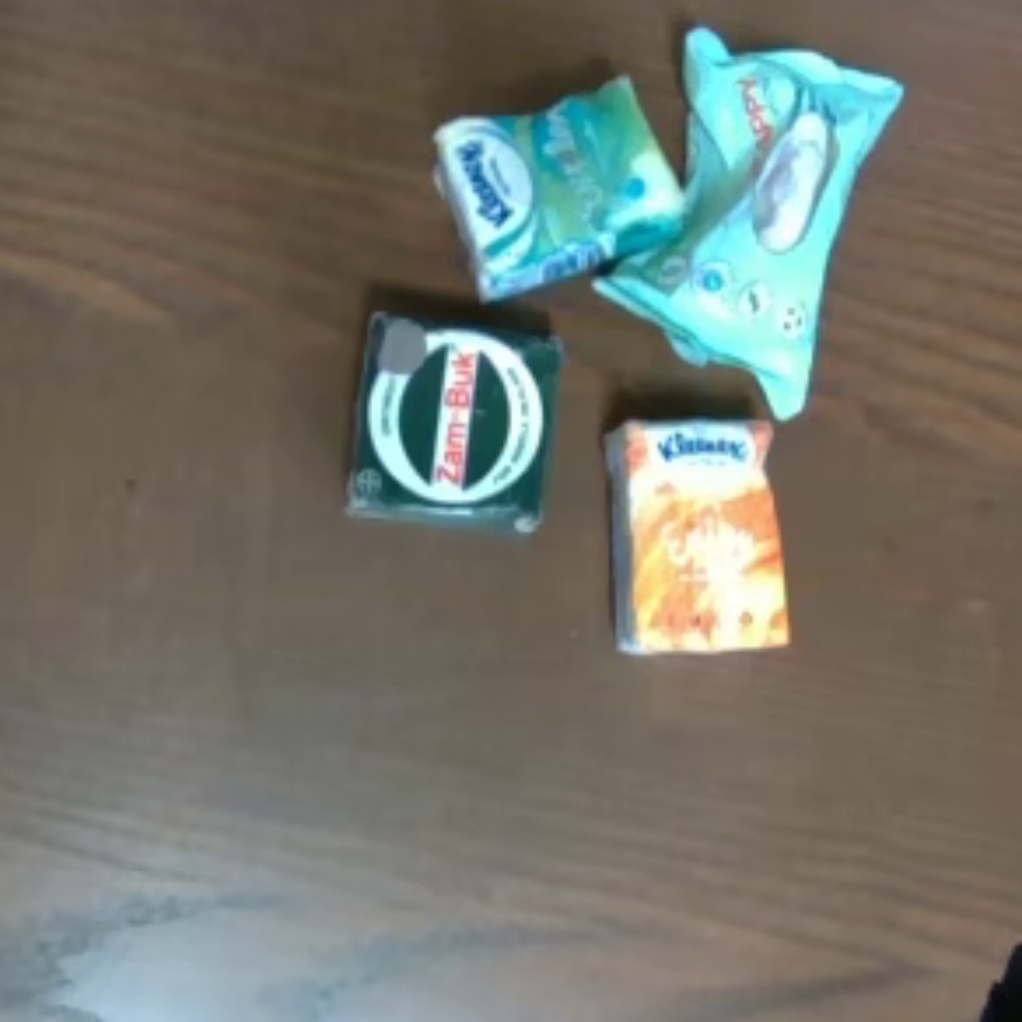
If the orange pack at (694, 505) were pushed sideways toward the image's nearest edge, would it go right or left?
right
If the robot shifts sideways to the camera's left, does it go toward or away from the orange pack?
away from
